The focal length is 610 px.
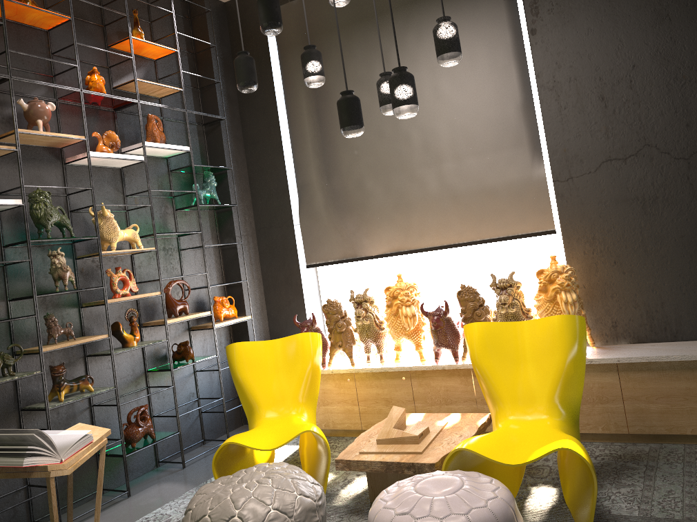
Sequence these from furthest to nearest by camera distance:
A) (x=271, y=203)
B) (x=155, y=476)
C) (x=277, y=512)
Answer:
(x=271, y=203) → (x=155, y=476) → (x=277, y=512)

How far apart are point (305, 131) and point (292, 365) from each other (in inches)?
88.4

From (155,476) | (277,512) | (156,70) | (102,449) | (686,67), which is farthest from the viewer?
(156,70)

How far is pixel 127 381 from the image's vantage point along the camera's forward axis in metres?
4.52

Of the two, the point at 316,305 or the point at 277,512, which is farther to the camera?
the point at 316,305

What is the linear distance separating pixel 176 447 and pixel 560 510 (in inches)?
118

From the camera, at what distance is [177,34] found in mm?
5362

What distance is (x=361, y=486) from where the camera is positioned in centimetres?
369

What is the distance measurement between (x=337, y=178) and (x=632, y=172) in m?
2.34

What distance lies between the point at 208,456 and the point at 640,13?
14.3 feet

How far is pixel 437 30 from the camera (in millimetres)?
2881

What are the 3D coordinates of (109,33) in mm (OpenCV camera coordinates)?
(-1886, -1793, 4694)

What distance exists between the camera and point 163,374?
481 centimetres

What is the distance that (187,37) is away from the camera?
547cm

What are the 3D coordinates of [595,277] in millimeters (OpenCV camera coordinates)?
(1649, 109, 4102)

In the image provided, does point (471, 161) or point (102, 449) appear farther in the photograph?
point (471, 161)

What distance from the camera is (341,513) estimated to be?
336 cm

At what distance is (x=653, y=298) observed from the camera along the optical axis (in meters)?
3.95

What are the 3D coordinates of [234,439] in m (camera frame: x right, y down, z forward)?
(-0.64, 1.00, 3.51)

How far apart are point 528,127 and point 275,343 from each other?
7.88ft

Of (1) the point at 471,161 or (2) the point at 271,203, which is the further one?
(2) the point at 271,203

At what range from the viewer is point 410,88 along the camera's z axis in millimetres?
2744

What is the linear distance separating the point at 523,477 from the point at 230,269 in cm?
310
